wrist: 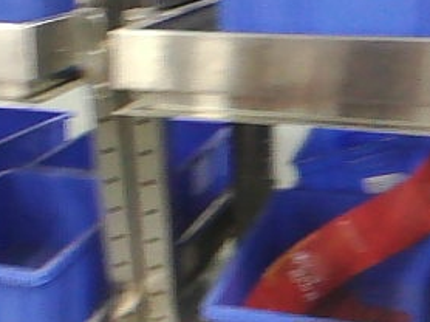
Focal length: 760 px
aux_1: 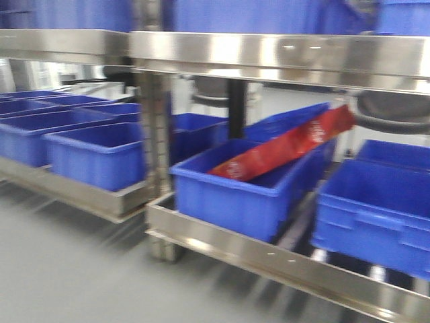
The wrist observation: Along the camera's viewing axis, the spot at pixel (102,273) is 134 centimetres out.
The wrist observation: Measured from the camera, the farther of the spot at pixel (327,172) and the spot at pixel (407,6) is the spot at pixel (327,172).
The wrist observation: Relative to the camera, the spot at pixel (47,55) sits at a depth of 100 centimetres.
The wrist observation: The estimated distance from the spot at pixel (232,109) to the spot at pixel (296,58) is 9 centimetres.
